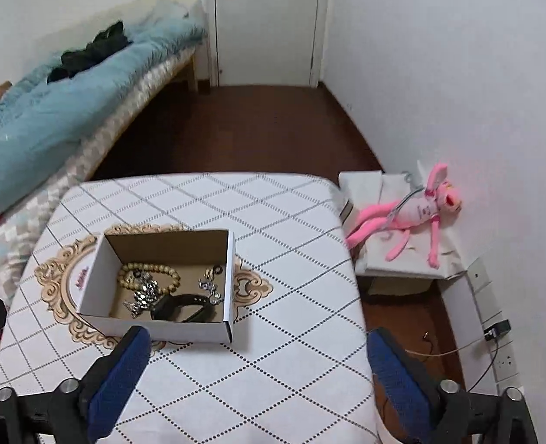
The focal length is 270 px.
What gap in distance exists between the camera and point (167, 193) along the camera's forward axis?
45.9 centimetres

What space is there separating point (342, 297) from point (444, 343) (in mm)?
635

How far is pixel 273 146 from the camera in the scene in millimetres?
1399

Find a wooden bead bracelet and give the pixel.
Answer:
(150, 271)

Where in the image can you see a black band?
(182, 307)

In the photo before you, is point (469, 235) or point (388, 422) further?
point (469, 235)

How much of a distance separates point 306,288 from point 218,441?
222mm

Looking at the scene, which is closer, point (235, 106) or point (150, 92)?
point (150, 92)

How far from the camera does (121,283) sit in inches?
12.58

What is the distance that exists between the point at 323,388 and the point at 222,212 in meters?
0.302

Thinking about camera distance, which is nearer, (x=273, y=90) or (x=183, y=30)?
(x=183, y=30)

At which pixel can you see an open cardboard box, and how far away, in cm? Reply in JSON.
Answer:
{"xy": [93, 277], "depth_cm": 26.6}

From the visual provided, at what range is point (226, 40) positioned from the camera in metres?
1.761

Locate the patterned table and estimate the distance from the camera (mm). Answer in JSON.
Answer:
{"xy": [260, 392], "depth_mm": 250}

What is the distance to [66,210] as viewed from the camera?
1.385ft

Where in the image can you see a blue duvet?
[22, 140]

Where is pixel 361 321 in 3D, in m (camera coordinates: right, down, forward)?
(0.117, 0.127, 0.317)

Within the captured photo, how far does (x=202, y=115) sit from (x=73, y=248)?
1500 millimetres

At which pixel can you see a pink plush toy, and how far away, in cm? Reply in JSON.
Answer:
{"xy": [416, 214], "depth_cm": 73.0}

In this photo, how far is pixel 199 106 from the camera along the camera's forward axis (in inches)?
68.77

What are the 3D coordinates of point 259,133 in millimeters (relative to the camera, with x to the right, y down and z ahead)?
(-75, -509, 1485)

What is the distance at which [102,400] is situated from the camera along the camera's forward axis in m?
0.056

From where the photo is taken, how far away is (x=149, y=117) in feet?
5.380
